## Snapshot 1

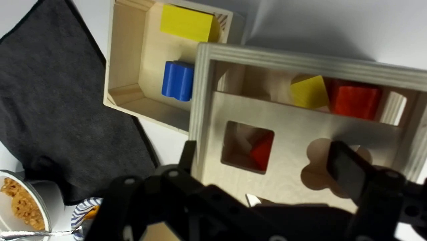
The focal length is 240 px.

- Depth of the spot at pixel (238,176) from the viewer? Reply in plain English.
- The camera is 19.0 cm from the spot at pixel (238,176).
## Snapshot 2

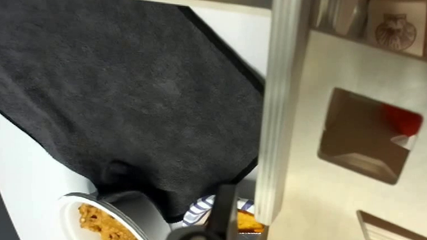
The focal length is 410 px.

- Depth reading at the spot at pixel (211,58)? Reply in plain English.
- Around 34.2 cm.
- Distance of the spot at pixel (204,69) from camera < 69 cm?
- yes
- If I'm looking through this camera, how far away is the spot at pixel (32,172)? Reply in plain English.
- Maybe 60.4 cm.
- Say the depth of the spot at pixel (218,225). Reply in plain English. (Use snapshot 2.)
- Looks like 12.5 cm.
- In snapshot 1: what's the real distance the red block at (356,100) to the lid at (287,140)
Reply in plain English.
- Around 7.6 cm.
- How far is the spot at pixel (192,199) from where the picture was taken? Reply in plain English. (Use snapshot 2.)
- I'd say 43.8 cm.
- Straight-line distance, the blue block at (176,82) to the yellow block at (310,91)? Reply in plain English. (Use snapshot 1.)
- Around 14.7 cm.
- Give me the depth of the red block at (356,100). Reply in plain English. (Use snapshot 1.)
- The camera is 20.1 cm from the red block at (356,100).
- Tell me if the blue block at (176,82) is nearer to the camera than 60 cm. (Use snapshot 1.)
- yes
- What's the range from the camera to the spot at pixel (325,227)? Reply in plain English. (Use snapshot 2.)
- The camera is 17.9 cm from the spot at pixel (325,227).
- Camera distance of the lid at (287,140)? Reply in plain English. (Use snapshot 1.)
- About 17.4 cm.
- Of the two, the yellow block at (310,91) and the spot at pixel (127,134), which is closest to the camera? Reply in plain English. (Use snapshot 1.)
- the yellow block at (310,91)
